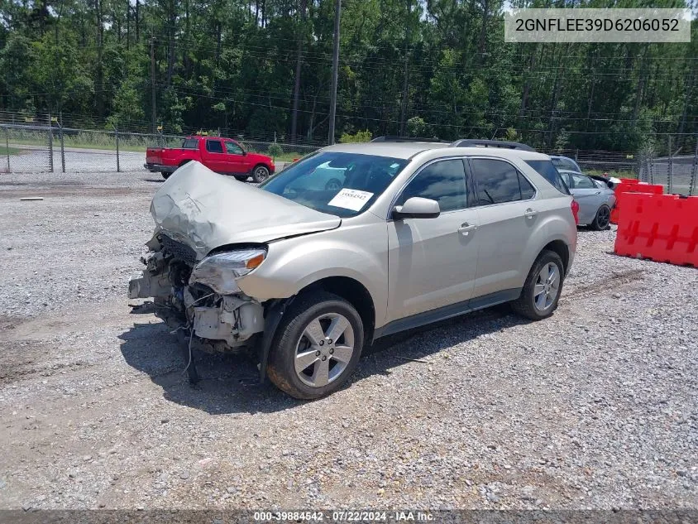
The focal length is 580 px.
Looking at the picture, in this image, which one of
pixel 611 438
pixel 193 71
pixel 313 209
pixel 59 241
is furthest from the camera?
pixel 193 71

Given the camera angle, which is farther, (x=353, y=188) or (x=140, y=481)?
(x=353, y=188)

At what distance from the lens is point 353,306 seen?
15.1 feet

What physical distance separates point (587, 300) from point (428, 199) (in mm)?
3853

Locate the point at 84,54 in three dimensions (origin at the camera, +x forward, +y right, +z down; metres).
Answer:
(66.67, -30.17, -23.71)

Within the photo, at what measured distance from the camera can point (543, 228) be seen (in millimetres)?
6126

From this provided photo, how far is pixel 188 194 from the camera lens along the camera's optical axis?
15.2 feet

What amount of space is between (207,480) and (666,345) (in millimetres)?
4726

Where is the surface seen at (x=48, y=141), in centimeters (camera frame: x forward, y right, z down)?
(2430, -1251, -503)

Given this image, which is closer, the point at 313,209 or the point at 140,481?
the point at 140,481

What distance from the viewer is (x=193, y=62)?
62.3m

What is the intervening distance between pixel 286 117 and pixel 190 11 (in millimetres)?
16249

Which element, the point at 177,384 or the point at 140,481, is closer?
the point at 140,481

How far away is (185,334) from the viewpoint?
4.67 m

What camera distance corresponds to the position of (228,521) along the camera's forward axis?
3002 mm

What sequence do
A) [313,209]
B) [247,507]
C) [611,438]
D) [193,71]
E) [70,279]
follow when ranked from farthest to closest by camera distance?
1. [193,71]
2. [70,279]
3. [313,209]
4. [611,438]
5. [247,507]

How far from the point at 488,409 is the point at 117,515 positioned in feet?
8.53

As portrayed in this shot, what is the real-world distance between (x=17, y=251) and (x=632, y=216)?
10290 millimetres

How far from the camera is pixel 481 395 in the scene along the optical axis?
456 cm

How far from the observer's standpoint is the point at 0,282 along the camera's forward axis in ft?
22.8

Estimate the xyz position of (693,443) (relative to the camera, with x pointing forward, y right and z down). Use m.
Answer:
(3.96, 2.33, 1.23)

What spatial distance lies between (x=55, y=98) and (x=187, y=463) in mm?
68314

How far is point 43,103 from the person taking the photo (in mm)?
62227
